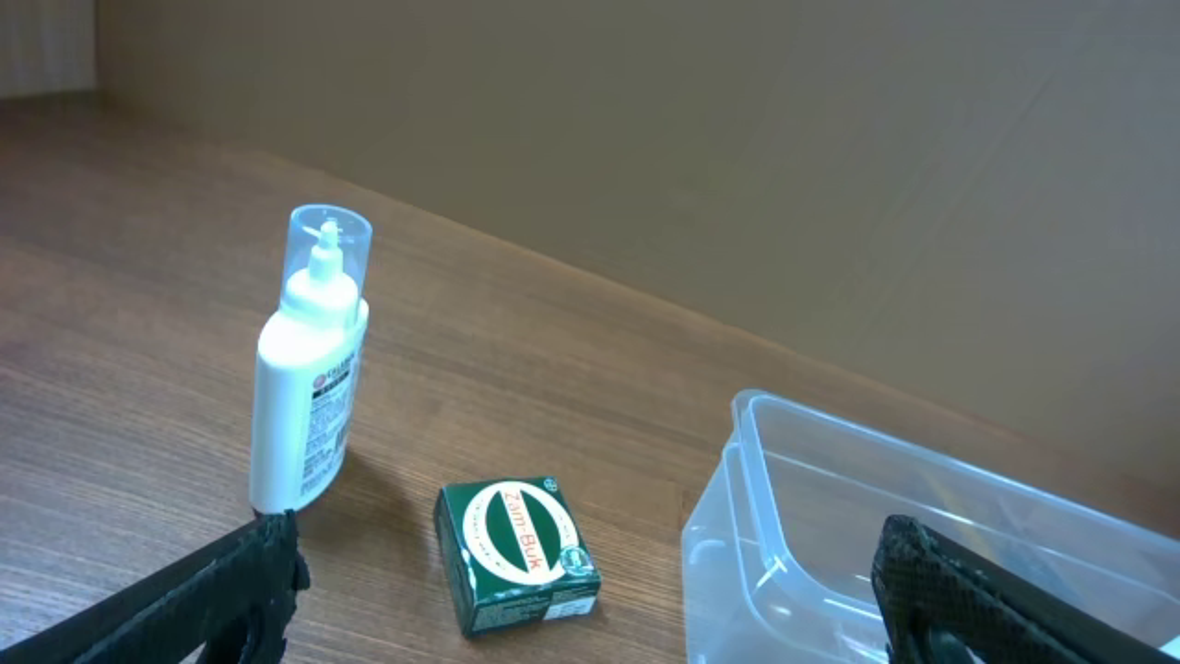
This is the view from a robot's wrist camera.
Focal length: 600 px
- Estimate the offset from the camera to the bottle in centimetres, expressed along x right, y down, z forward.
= [-10.9, 1.7, 23.2]
